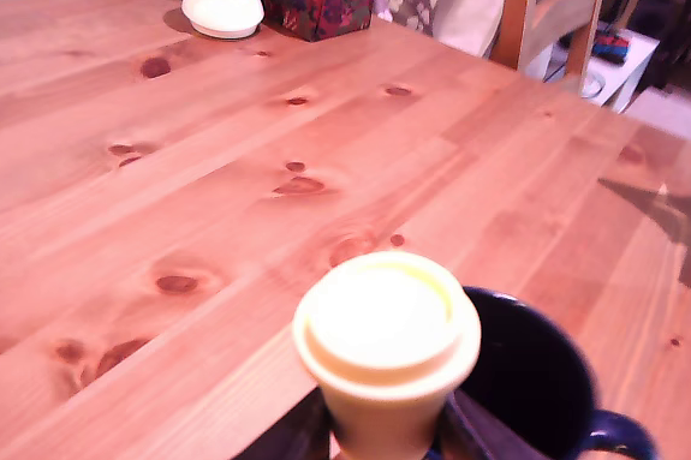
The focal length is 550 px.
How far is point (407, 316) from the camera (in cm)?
10.2
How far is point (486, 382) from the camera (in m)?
0.238
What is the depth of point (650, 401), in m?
0.309
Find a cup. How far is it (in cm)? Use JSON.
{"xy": [387, 326], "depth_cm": 10.0}
